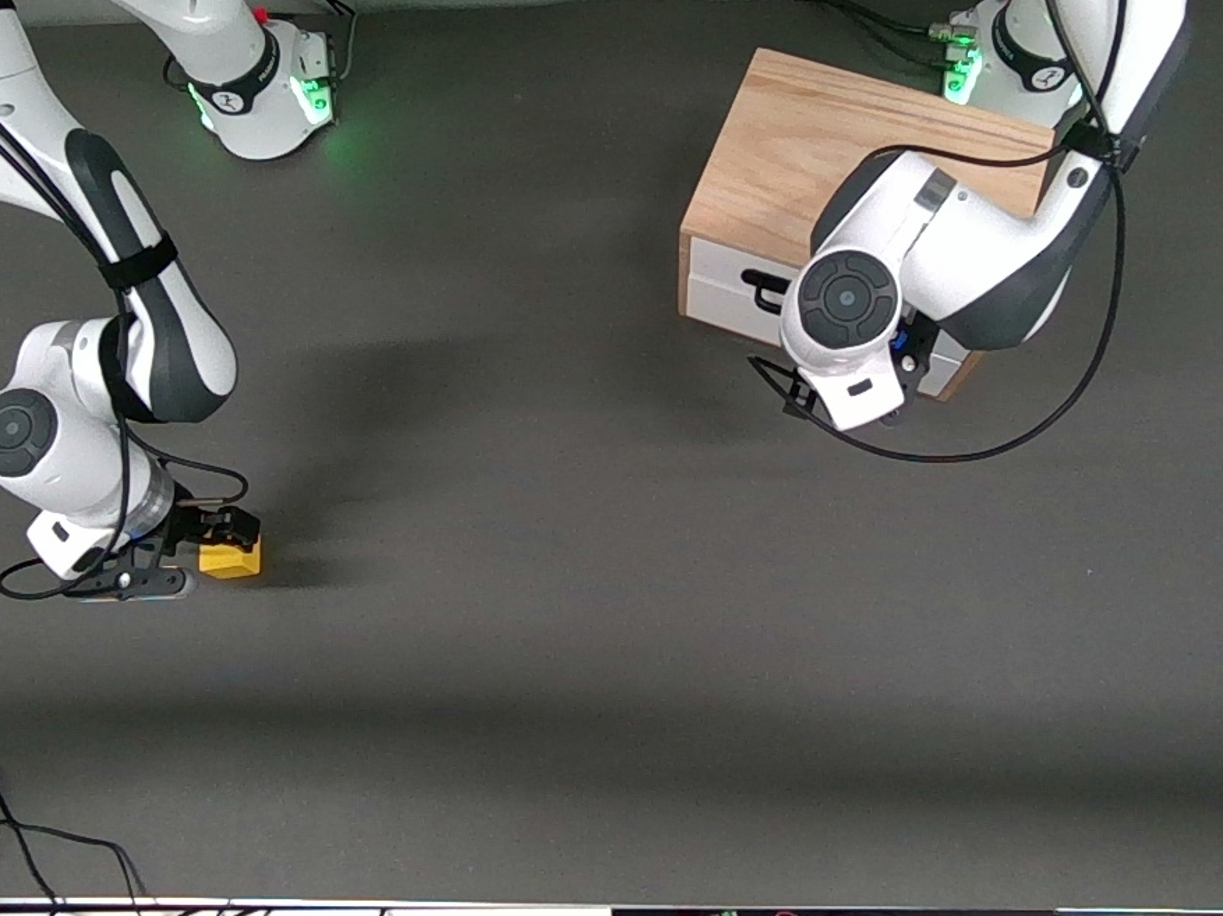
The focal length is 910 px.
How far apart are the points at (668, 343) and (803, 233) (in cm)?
25.6
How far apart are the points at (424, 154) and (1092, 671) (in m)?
1.046
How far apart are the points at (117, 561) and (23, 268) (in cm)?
60.4
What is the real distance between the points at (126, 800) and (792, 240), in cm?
93.0
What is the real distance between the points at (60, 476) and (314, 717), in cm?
41.2
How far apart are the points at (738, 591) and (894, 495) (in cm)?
21.7
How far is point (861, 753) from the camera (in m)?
0.968
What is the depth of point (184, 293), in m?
0.779
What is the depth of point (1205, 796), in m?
0.937
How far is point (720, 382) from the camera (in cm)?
112.3
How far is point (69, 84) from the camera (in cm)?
133.1
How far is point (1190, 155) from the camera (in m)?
1.208
